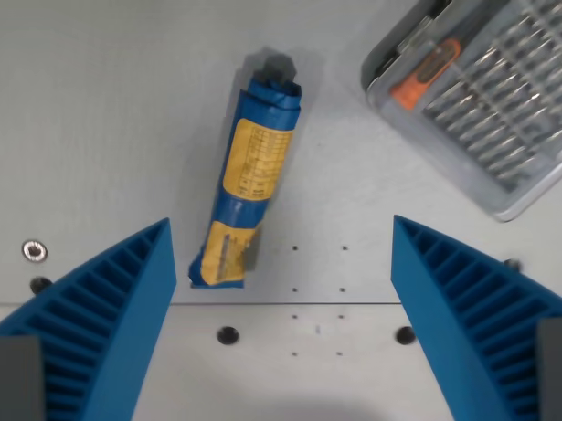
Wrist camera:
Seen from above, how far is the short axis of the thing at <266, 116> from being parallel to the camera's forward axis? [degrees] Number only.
73
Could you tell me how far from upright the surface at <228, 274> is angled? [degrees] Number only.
59
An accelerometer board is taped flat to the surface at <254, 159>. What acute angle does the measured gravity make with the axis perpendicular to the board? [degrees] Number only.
6
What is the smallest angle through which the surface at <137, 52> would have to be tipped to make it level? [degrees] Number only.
0
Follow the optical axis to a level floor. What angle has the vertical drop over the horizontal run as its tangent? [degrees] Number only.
64
